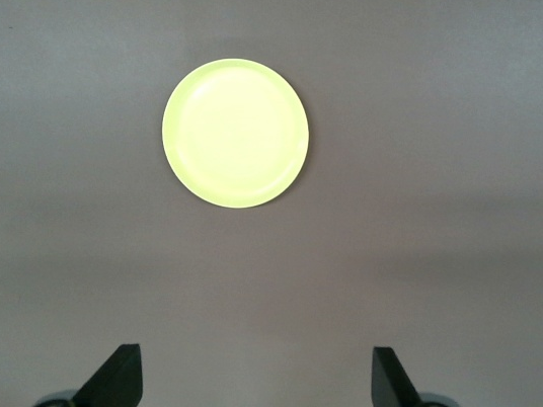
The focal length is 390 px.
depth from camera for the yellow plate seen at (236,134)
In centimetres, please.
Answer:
50.7cm
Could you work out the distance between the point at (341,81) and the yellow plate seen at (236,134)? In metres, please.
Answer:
0.147m
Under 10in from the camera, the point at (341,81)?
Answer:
Nope
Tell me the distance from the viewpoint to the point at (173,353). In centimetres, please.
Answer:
58.7cm
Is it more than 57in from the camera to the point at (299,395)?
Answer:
Nope
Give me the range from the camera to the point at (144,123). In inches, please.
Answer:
20.4in
